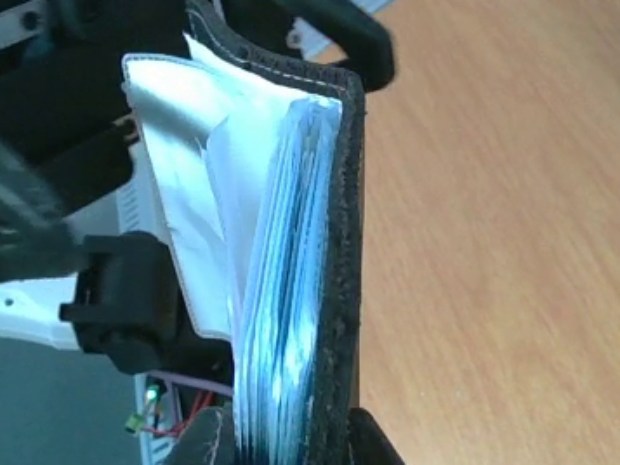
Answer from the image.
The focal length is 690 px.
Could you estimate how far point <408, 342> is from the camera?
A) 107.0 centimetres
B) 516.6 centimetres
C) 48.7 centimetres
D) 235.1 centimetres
C
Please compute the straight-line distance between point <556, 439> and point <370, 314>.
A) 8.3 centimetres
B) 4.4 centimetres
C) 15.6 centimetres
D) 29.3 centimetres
C
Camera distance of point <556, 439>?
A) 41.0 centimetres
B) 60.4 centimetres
A
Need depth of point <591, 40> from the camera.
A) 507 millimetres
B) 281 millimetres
A
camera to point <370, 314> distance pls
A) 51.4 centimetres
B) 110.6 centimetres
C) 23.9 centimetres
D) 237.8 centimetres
A
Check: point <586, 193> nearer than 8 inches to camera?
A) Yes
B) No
B
